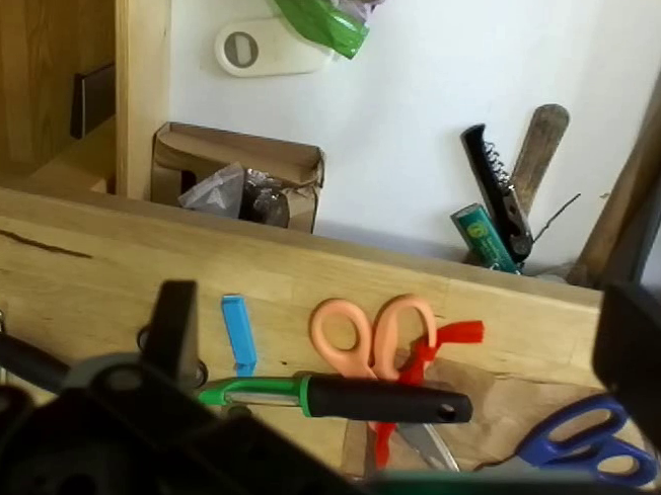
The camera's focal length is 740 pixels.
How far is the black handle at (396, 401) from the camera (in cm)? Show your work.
Real size ≈ 11.0 cm
Edges: (308, 394), (471, 407)
Size in the image = √((471 − 308)² + (407 − 394)²) = 164 px
Distance = focal length × real size ÷ size in the image = 740 × 11.0 ÷ 164 = 49.6 cm
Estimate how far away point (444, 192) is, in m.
0.661
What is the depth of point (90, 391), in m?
0.113
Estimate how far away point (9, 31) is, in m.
1.532
